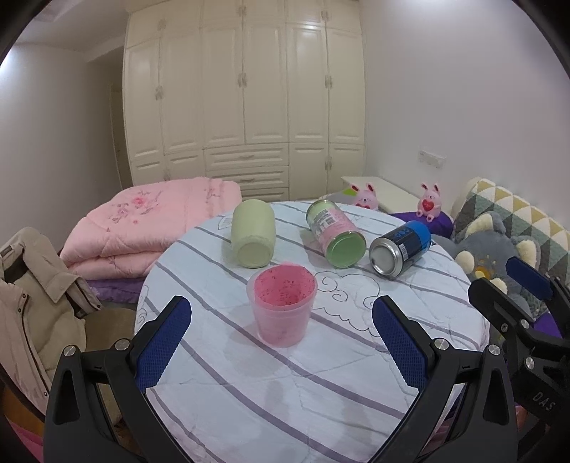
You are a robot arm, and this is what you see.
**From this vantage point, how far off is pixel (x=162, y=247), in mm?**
Pixel (x=162, y=247) sits about 790 millimetres away.

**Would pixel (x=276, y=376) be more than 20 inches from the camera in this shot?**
no

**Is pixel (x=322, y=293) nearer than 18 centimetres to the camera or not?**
no

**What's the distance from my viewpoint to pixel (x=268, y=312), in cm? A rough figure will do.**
18 centimetres, roughly.

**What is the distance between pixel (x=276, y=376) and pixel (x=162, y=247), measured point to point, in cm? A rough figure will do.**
Around 78 centimetres, point to point.

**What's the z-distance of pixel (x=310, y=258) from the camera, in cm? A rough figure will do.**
That's 35 centimetres.

